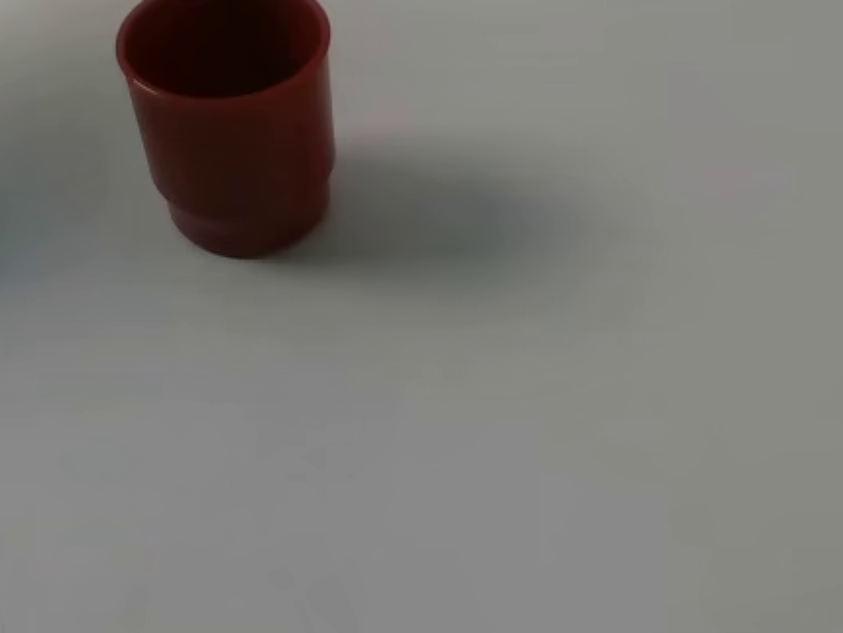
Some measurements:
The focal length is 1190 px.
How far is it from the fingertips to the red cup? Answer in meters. 0.295 m
